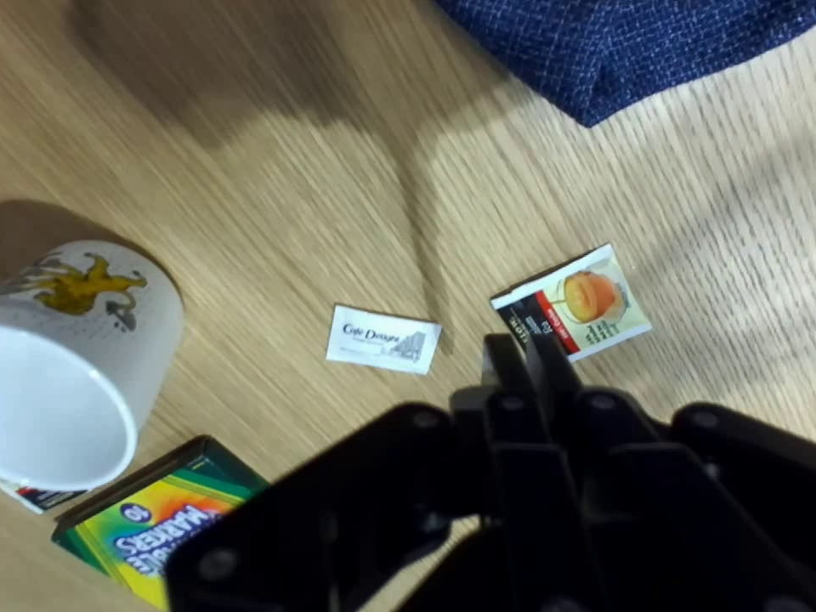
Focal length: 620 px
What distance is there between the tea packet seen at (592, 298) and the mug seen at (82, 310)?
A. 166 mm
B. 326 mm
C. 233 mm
C
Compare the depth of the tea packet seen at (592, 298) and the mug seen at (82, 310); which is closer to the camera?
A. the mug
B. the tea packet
A
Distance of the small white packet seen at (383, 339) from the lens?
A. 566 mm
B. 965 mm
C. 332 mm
C
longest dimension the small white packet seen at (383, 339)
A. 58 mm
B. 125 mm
A
